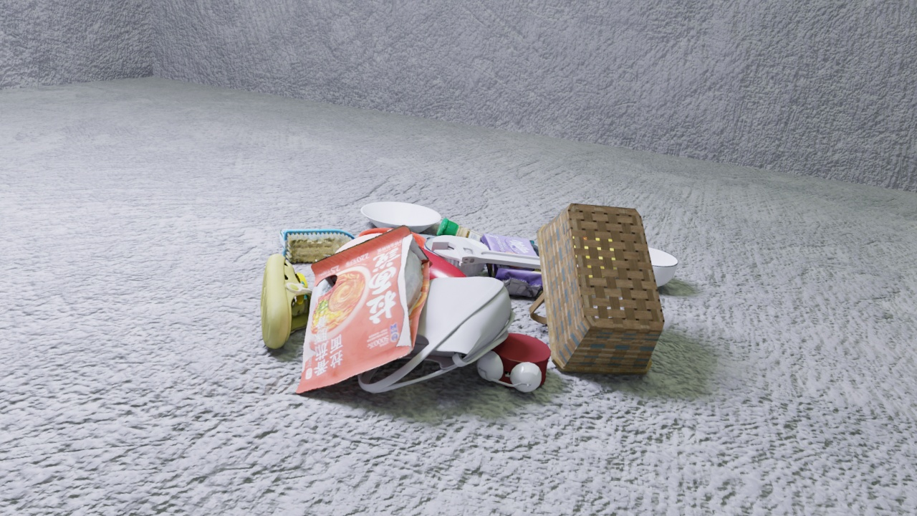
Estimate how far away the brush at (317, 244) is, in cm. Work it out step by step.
Opposite edges: (281, 238), (354, 236)
Real size across the view: about 13.5 cm
Apparent size = sqrt((354 - 281)^2 + (238 - 236)^2) = 73 px
Focal length: about 660 px
Depth = focal length * real size / apparent size = 660 * 13.5 / 73 = 122.1 cm
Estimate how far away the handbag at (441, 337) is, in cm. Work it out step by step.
Opposite edges: (473, 277), (385, 392)
Real size across the view: about 18.9 cm
Apparent size = sqrt((473 - 385)^2 + (392 - 277)^2) = 145 px
Depth = focal length * real size / apparent size = 660 * 18.9 / 145 = 86.0 cm
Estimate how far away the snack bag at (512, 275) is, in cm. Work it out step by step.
Opposite edges: (513, 236), (513, 296)
Real size across the view: about 11.0 cm
Apparent size = 296 - 236 = 60 px
Depth = focal length * real size / apparent size = 660 * 11.0 / 60 = 121.0 cm
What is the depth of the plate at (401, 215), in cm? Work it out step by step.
Opposite edges: (360, 210), (440, 221)
Real size across the view: about 17.6 cm
Apparent size = sqrt((440 - 360)^2 + (221 - 210)^2) = 81 px
Depth = focal length * real size / apparent size = 660 * 17.6 / 81 = 143.4 cm
